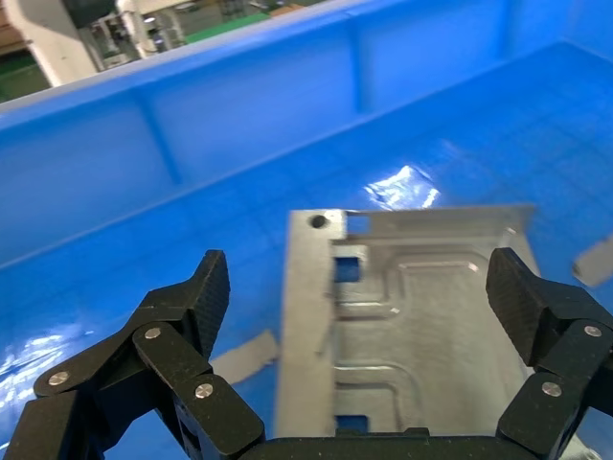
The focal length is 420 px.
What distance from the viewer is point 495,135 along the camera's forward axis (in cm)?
30.1

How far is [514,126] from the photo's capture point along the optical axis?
0.304 meters

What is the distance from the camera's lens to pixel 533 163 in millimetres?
278

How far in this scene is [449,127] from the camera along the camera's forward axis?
312 millimetres

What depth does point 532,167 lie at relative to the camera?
27.6 cm

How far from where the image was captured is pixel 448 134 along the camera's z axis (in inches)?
12.07

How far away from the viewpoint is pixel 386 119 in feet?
1.068

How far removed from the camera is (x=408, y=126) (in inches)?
12.46
